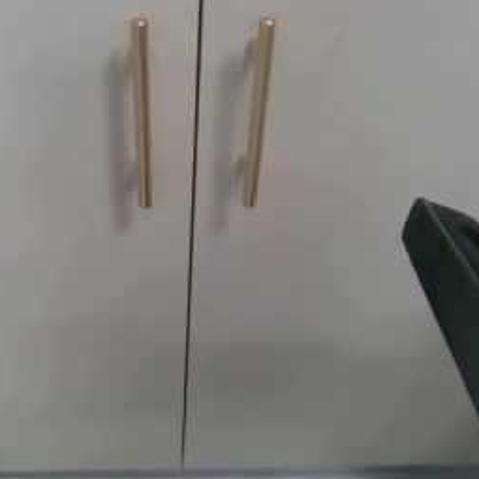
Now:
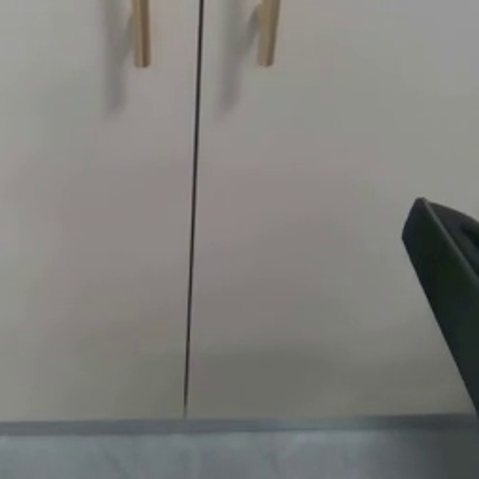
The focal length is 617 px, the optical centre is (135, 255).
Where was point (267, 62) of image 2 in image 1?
[251, 204]
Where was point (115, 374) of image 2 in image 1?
[119, 433]
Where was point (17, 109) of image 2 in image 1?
[37, 232]
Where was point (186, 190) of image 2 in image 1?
[183, 291]
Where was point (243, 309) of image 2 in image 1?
[234, 381]
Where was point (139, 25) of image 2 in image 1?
[142, 180]
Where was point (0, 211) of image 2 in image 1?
[20, 307]
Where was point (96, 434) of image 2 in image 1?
[102, 477]
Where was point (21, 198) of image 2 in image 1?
[38, 297]
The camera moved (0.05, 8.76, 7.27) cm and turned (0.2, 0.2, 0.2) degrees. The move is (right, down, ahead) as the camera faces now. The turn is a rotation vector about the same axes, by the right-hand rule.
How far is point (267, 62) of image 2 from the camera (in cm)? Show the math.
Same point in image 1: (251, 204)
Lens distortion: small
With the camera's turn undone = (251, 204) rotated by (-0.2, -0.2, -0.2) degrees = (249, 206)
Parallax in y = 206 - 62 = 144 px
Pixels from centre = 206 - 255 = -49 px
Depth = (focal length * move down - pixels from centre * move ahead) / parallax = (617 * 8.76 - (-49) * 7.27) / 144 = (5404.92 - (-356.23)) / 144 = 5761.15 / 144 = 40.0 cm
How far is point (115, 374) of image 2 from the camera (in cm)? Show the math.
Same point in image 1: (119, 433)
Lens distortion: small
With the camera's turn undone = (119, 433) rotated by (-0.2, -0.2, -0.2) degrees = (117, 435)
Parallax in y = 435 - 374 = 61 px
Pixels from centre = 435 - 255 = 180 px
Depth = (focal length * move down - pixels from centre * move ahead) / parallax = (617 * 8.76 - 180 * 7.27) / 61 = (5404.92 - 1308.6) / 61 = 4096.32 / 61 = 67.2 cm
